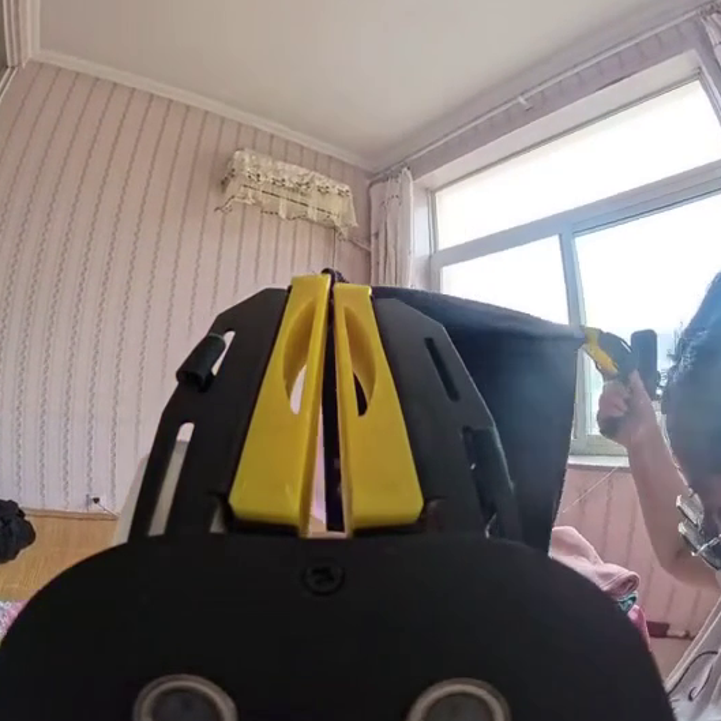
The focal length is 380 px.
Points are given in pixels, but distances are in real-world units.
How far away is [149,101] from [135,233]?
3.470 feet

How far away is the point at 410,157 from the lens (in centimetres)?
308.0

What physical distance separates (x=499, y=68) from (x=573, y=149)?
812 millimetres

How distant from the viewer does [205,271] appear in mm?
2454

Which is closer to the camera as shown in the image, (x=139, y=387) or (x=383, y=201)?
(x=139, y=387)

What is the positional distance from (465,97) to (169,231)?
7.879ft

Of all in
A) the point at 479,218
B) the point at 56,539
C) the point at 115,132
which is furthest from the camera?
the point at 479,218

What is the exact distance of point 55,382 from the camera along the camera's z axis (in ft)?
6.078

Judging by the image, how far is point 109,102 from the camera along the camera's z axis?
192.0 centimetres

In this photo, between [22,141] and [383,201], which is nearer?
[22,141]

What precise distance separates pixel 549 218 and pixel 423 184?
4.024 feet

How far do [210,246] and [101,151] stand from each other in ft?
3.350

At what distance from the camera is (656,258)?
6.391 feet

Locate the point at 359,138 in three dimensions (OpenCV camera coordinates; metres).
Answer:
(0.003, -1.921, 2.990)

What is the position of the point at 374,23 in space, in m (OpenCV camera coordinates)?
(0.110, -1.969, 1.707)

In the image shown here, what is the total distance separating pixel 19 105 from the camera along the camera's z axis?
4.956 feet

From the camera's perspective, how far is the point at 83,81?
176.7 cm

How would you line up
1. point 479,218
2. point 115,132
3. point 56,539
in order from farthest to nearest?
1. point 479,218
2. point 115,132
3. point 56,539

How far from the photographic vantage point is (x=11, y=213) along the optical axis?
1605 millimetres

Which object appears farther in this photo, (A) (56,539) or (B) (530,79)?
(B) (530,79)

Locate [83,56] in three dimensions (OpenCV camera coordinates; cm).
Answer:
(-193.8, -198.0, 164.7)

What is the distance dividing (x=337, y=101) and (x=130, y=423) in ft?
8.880

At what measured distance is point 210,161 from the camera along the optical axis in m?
2.449
